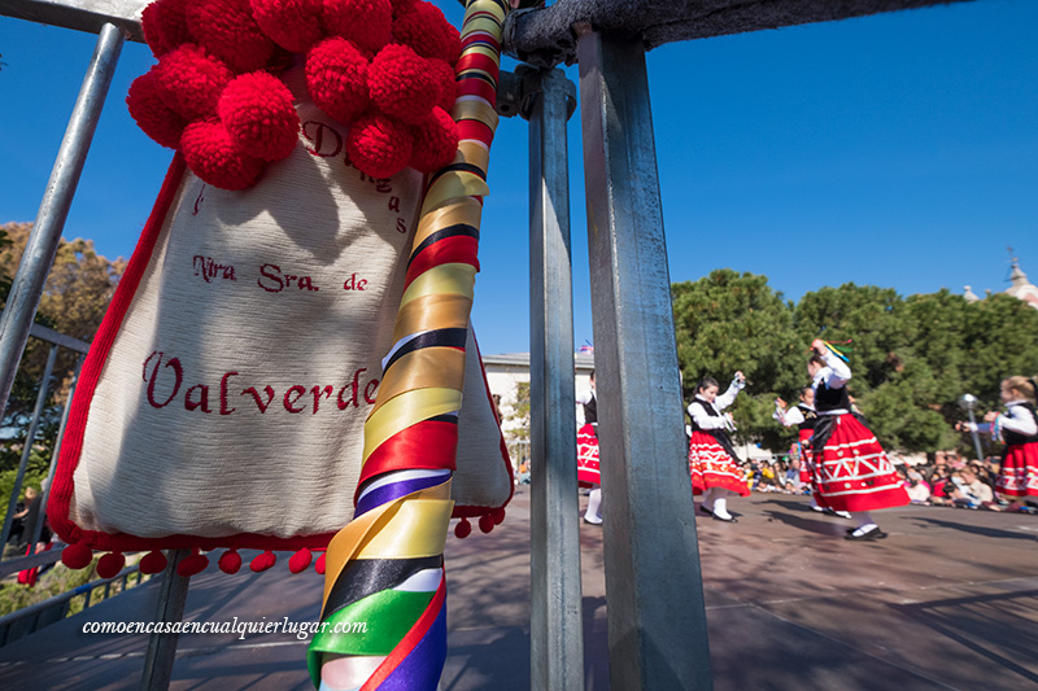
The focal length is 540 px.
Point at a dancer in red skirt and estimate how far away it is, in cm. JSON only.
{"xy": [849, 450], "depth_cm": 401.1}
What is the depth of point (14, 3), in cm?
91.2
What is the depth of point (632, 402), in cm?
62.6
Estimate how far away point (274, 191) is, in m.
0.871
